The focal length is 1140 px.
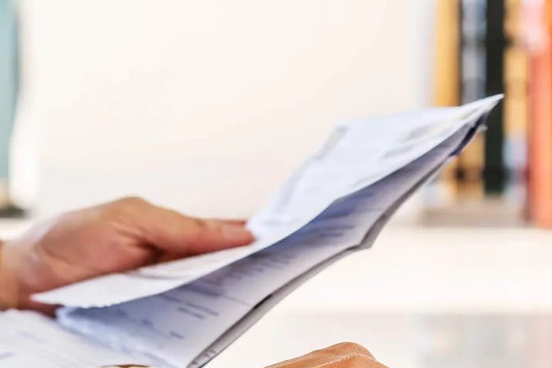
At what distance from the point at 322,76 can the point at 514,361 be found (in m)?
2.55

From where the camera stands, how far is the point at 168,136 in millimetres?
4238

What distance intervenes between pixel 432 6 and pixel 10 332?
16.9 feet

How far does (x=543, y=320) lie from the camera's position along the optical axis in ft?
6.86

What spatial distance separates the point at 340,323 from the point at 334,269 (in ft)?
2.74

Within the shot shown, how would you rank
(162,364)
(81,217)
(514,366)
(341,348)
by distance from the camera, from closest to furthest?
(341,348)
(162,364)
(81,217)
(514,366)

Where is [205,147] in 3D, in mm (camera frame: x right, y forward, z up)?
(-257, 4228, 132)

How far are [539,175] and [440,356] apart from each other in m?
2.37

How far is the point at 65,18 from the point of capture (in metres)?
4.24

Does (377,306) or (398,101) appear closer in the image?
(377,306)

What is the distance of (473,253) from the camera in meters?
3.17

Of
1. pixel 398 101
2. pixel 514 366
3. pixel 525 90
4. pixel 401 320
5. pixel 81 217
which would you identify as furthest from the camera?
pixel 525 90

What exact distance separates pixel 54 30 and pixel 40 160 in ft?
1.55

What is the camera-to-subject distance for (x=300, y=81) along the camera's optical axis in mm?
4201

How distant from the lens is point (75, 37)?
4.24 meters

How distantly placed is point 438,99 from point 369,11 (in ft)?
5.38

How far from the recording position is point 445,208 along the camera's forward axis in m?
5.01

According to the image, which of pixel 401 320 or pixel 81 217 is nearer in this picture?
pixel 81 217

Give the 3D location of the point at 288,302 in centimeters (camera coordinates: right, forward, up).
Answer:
(3, 231, -24)

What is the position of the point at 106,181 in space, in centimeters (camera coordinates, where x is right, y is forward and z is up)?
(-62, 423, 1)

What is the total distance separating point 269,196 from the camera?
168 inches

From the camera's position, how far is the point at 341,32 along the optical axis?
416 centimetres

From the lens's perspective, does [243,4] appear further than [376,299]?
Yes
